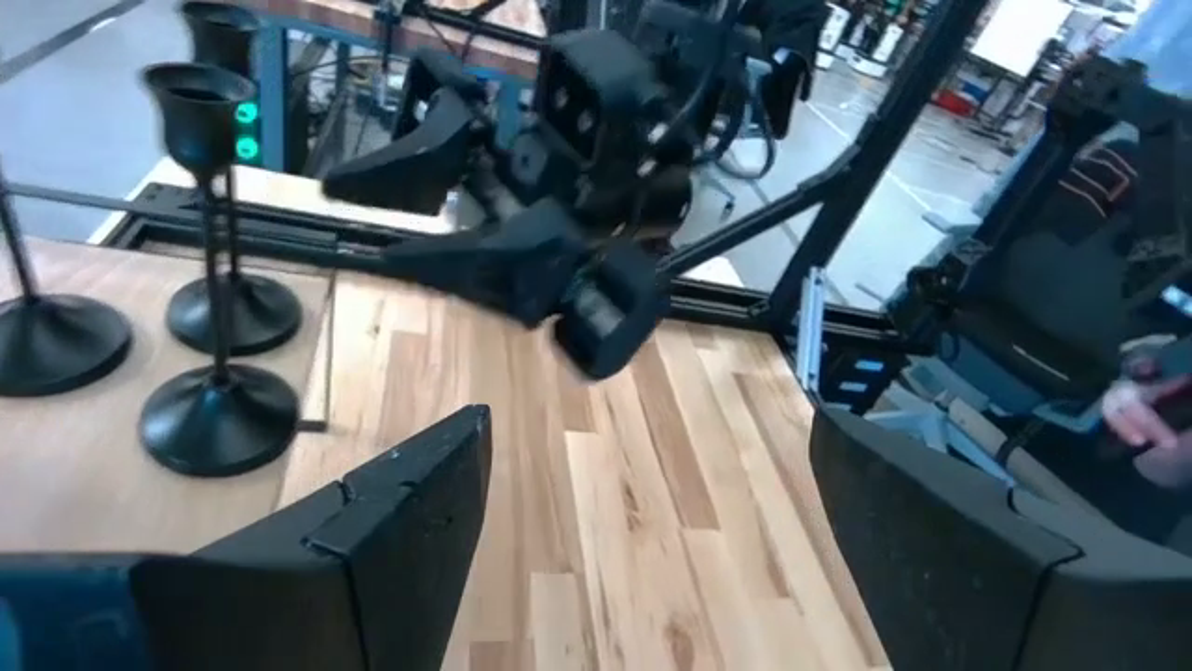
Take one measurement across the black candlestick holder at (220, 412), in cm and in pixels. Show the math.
Actual size: about 17.6 cm
Edge pixels: (218, 69), (218, 476)
Apparent size = 476 - 69 = 407 px
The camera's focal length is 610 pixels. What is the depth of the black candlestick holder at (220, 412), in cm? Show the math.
Distance = focal length * actual size / apparent size = 610 * 17.6 / 407 = 26.4 cm
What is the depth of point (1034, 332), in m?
2.006
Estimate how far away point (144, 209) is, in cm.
60.2
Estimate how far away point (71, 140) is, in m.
2.220
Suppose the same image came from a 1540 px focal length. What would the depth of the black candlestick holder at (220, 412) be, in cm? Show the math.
Distance = focal length * actual size / apparent size = 1540 * 17.6 / 407 = 66.6 cm
